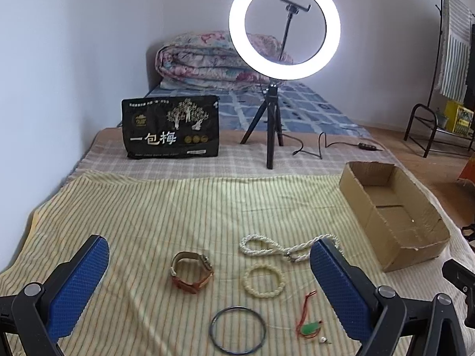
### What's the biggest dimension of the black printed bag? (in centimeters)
23.4 cm

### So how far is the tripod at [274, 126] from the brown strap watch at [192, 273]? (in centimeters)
39.6 cm

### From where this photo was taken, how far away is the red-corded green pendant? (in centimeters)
24.0 cm

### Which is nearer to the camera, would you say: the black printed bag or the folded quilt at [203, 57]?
the black printed bag

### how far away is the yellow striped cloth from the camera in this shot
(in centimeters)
42.5 cm

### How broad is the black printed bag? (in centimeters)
14.8 cm

